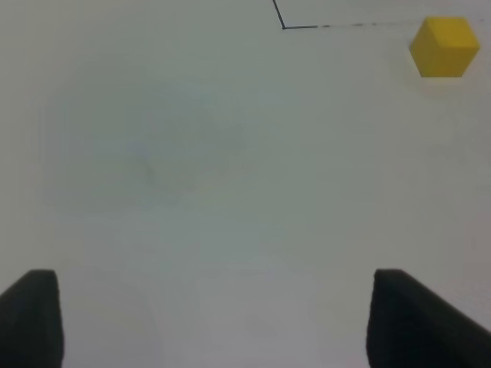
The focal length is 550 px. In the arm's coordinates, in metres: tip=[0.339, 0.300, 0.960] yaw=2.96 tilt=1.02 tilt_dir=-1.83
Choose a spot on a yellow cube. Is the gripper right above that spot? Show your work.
Yellow cube: pixel (445, 45)
Going straight down, the gripper lands: below the image
Offset right in the image ≈ 0.231 m
Offset up in the image ≈ 0.301 m
Image right, in the arm's axes = (cos(yaw), sin(yaw)) = (cos(2.96), sin(2.96)) = (-0.984, 0.181)
Image up, in the arm's axes = (-sin(yaw), cos(yaw)) = (-0.181, -0.984)
Move = offset right × image right + offset up × image up = 0.231 × (-0.984, 0.181) + 0.301 × (-0.181, -0.984) = (-0.282, -0.254) m
New position = tip + move = (0.339, 0.300) + (-0.282, -0.254) = (0.057, 0.046) m
Length of the move = √((-0.282)² + (-0.254)²) = 0.380 m
Lined up (within 0.02 m)? 0.380 ≥ 0.02, so no
